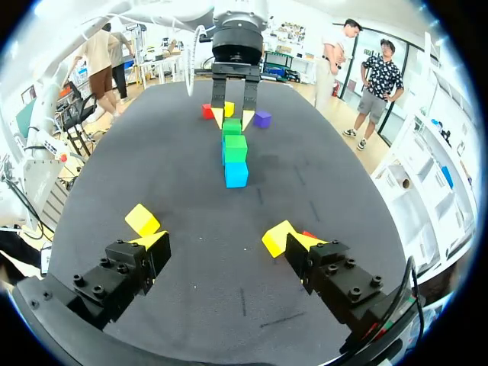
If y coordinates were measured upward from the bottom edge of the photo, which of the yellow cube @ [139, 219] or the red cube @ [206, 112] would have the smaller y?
the yellow cube
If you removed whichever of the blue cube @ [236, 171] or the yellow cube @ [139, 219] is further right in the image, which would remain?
the yellow cube
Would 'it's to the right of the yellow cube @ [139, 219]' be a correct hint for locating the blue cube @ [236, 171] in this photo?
yes
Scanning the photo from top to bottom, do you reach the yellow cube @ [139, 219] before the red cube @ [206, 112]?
no
